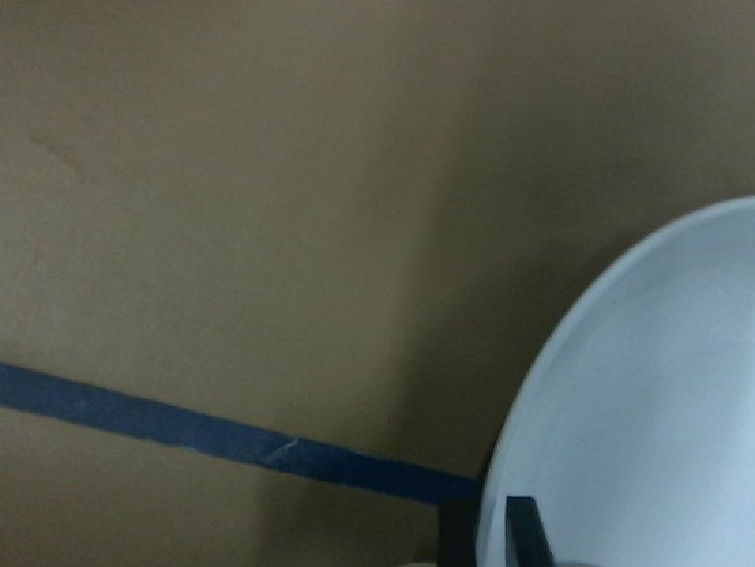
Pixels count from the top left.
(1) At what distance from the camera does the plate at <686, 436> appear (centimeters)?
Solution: 20.9 cm
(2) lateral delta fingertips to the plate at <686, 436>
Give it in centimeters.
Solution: right: 6.9 cm
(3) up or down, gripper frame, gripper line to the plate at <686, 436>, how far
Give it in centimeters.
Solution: up: 1.0 cm
